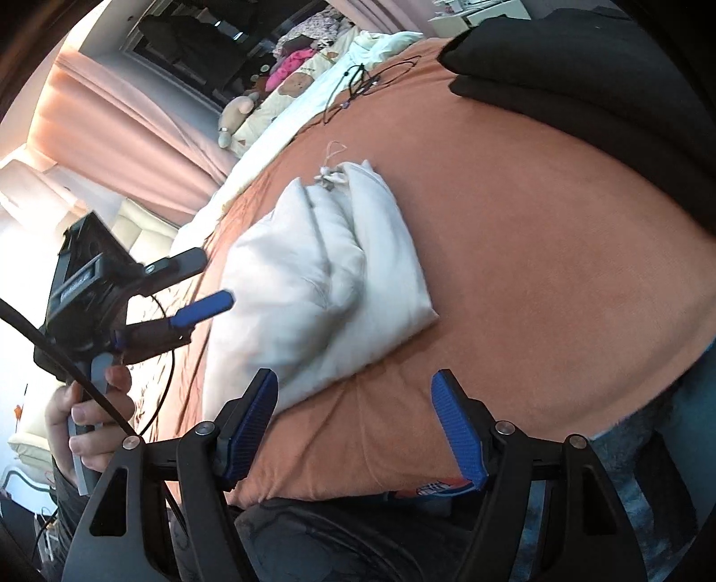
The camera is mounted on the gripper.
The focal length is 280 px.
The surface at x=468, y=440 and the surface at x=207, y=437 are 0.08 meters apart.
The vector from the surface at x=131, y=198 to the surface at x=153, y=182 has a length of 0.21 meters.
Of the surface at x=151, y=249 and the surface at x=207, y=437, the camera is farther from the surface at x=151, y=249.
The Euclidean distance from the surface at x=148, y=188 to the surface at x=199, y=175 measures 0.36 meters.
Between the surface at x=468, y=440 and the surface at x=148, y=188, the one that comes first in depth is the surface at x=468, y=440.
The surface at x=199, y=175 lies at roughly 1.37 meters from the camera.
